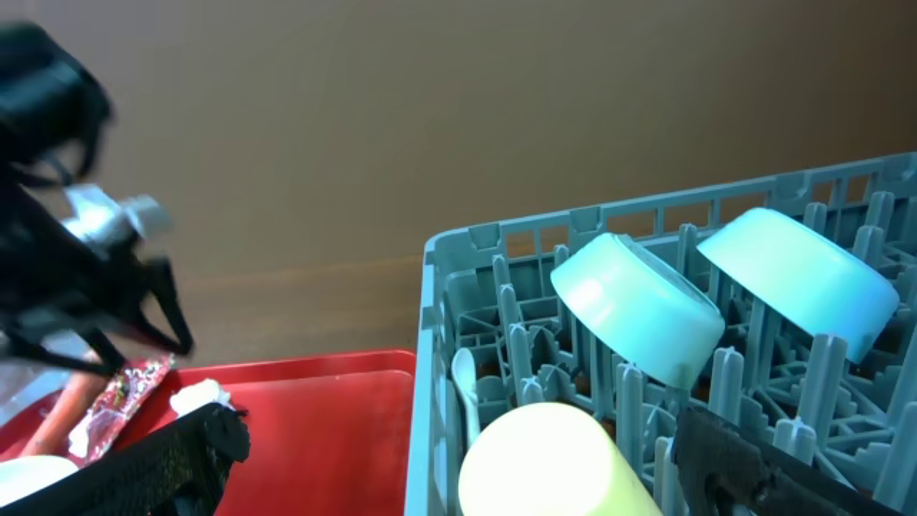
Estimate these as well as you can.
The cup has a depth from the camera of 15 centimeters.
Horizontally, the cup is offset from the gripper to the right.
In this camera frame, the fingers aim at the cup once they move down.
